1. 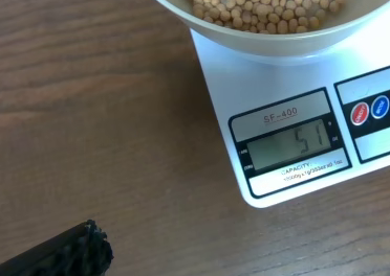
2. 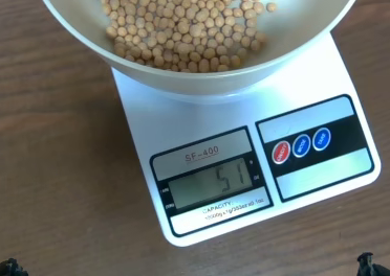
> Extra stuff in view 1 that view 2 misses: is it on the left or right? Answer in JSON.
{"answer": "left"}
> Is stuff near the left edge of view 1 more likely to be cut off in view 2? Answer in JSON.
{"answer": "yes"}
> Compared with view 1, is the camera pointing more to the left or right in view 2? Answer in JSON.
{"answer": "right"}
